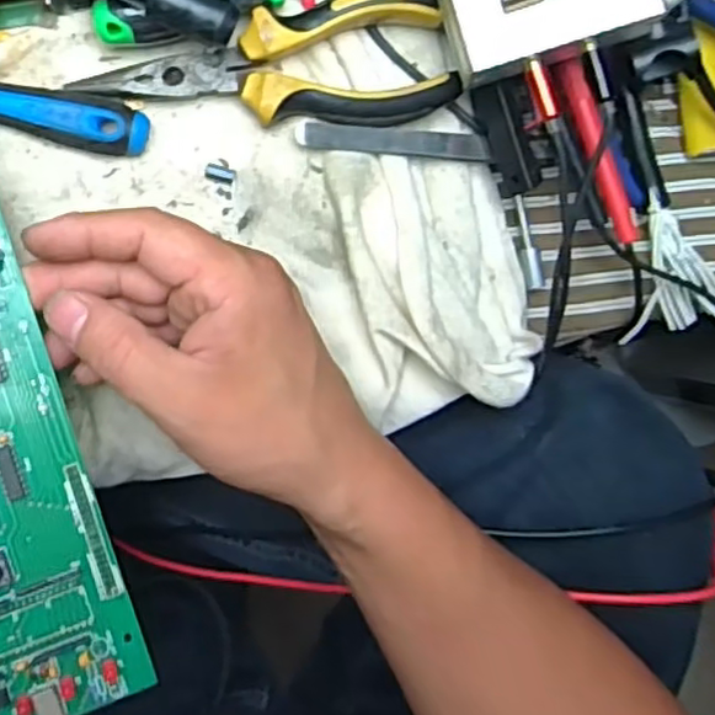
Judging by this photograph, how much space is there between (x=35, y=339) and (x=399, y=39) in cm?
20.0

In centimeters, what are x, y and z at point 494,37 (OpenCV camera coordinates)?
(4.7, -11.9, 30.5)

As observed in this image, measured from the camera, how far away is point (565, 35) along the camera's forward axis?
0.999 feet

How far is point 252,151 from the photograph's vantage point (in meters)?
0.336

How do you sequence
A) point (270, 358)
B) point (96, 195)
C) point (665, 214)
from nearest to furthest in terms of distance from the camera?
point (270, 358), point (96, 195), point (665, 214)

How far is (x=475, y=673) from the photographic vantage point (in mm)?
339

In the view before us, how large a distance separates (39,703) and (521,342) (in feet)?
0.800

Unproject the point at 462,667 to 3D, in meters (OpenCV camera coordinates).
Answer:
(0.035, 0.119, 0.340)

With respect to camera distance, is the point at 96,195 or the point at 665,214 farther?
the point at 665,214

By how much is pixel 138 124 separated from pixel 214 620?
0.287 m

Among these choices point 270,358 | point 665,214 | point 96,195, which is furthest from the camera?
point 665,214

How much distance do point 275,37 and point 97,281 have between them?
0.123 meters

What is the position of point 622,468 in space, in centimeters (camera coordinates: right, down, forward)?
(10.8, 4.5, 38.9)

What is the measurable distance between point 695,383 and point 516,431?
77.8 centimetres

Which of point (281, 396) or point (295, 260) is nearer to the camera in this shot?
point (281, 396)

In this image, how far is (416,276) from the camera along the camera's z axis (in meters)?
0.337

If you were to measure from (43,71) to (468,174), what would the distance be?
19.0 cm

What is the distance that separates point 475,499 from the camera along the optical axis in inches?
15.20

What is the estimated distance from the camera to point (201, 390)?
271 mm

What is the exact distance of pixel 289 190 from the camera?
0.336 metres

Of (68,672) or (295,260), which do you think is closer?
(68,672)

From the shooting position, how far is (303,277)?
340 mm

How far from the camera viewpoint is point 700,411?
3.679 feet
